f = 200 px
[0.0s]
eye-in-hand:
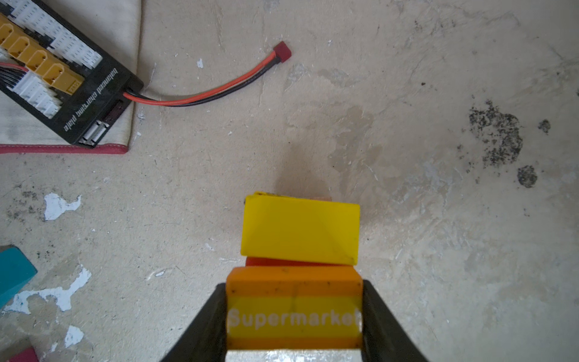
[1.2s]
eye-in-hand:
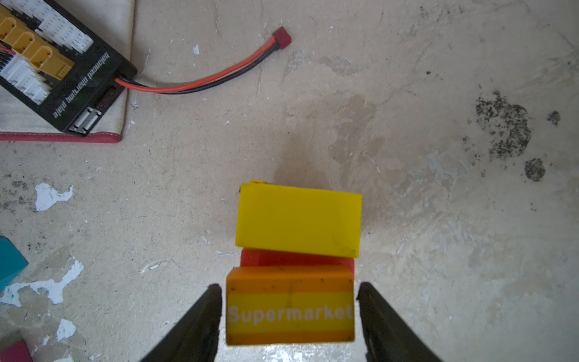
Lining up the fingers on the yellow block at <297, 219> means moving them 0.005m right and 0.029m up.
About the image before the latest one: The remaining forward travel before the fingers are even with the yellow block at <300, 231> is 0.017m.
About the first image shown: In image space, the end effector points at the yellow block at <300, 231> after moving up.
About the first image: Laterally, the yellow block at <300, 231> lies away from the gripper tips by 0.007m right.
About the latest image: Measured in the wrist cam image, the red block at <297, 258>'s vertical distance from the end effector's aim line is 0.012m up.
